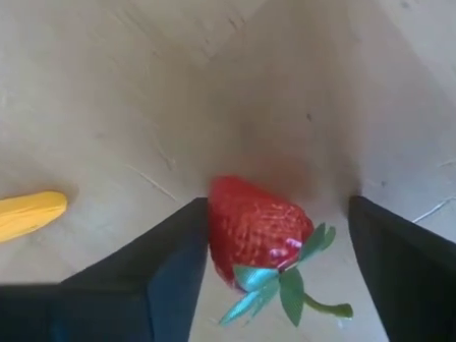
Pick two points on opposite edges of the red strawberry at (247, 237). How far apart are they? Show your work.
Real span ≈ 2.8 cm
Opposite edges: (227, 281), (269, 193)
Span in pixels = √((269 - 227)² + (281 - 193)²) = 98 px
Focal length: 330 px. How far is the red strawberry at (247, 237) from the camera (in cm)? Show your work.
Depth = focal length · real span / span in pixels = 330 · 2.8 / 98 = 9.4 cm
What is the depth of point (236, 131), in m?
0.099
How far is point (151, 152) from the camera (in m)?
0.105
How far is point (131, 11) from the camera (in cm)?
8.7
